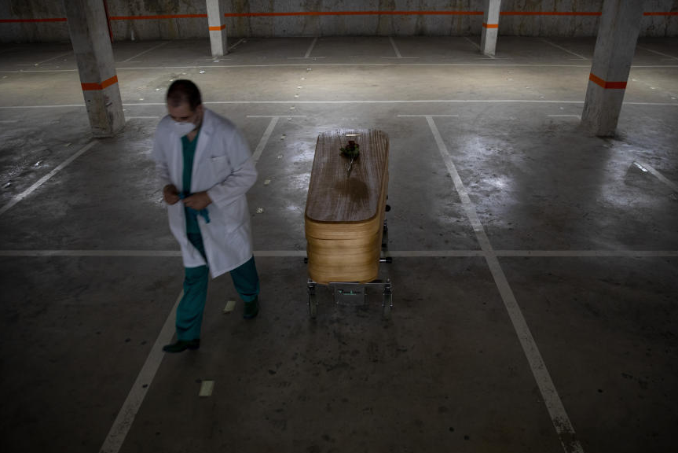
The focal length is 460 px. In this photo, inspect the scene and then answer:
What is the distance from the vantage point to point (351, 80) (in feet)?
39.4

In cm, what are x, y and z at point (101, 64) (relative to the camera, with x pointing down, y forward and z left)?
(-277, 798, 405)

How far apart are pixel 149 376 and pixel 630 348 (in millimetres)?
3671

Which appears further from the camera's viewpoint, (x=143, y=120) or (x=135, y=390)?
(x=143, y=120)

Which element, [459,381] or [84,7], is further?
[84,7]

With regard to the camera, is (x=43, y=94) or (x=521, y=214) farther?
(x=43, y=94)

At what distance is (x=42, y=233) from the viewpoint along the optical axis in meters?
5.35

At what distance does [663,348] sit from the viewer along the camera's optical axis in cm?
355

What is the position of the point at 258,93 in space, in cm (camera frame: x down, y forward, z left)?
(-310, 1091, 189)

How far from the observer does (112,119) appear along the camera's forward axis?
841 centimetres

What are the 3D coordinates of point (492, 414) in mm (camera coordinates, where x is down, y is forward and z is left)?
(1250, 3060, -1028)

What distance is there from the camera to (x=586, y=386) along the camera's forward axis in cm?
324

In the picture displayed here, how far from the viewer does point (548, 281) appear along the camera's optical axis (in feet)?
14.3

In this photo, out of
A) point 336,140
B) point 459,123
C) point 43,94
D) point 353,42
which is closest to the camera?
point 336,140

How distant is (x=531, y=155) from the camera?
7.29 m

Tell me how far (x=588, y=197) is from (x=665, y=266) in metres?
1.57

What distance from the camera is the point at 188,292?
3.43 metres

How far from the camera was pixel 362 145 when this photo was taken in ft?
15.2

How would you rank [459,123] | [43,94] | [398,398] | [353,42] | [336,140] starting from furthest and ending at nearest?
[353,42] → [43,94] → [459,123] → [336,140] → [398,398]

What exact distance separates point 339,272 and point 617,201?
4.19 metres

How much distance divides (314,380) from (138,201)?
12.8ft

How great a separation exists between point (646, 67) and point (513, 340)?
514 inches

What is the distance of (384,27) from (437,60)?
5070mm
